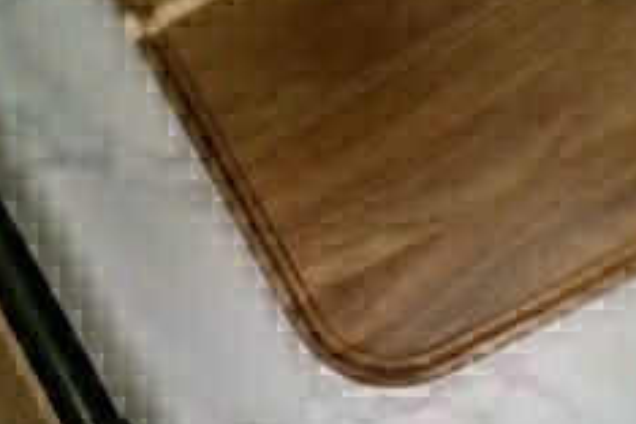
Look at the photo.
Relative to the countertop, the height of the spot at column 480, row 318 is 1.6cm.
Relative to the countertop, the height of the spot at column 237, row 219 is 1.6cm.
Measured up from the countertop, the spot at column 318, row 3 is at 1.6cm.
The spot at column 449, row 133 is 1.5cm above the countertop.
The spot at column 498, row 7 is 1.6cm above the countertop.
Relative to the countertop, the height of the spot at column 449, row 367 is 1.9cm.
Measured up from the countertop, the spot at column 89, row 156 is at 0.0cm.
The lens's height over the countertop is 42.4cm.
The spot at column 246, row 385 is 0.0cm above the countertop.
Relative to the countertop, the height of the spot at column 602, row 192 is 1.5cm.
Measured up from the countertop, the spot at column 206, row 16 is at 1.5cm.
